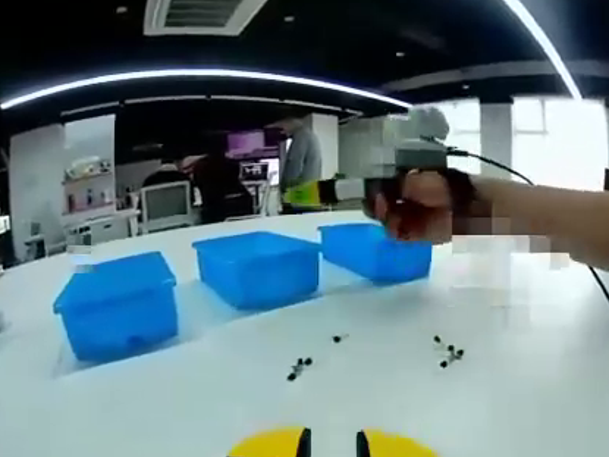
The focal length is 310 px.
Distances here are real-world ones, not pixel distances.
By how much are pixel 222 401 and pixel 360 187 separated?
23.4cm

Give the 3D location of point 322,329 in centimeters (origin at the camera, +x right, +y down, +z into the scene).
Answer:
(1.5, 8.9, 26.3)

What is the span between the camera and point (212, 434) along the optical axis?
13.7 cm

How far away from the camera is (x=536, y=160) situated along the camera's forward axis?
353.2 cm

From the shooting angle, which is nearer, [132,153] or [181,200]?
[181,200]

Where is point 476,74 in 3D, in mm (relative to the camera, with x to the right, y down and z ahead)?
(2251, -2256, 3409)

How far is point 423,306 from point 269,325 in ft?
0.53

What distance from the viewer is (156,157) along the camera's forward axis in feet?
14.31

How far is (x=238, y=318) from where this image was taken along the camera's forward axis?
29.3 centimetres

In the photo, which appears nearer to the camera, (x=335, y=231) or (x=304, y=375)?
(x=304, y=375)

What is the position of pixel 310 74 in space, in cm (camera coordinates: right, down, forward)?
(5.2, -223.9, 406.4)

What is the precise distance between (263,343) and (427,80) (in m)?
4.76

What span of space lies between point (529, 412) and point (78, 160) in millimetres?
4326

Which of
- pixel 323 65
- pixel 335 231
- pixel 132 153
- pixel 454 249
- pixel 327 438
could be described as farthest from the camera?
pixel 132 153

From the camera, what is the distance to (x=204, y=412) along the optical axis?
15.5 centimetres

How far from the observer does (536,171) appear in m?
3.54

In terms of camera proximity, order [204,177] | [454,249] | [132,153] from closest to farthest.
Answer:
1. [454,249]
2. [204,177]
3. [132,153]

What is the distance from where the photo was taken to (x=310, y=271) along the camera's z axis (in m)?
0.35

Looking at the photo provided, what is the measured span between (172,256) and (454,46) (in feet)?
12.33

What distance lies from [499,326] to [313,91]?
5.18 metres

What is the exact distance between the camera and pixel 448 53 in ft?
10.12

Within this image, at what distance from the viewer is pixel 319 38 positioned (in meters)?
2.99

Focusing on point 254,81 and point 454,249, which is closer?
point 454,249
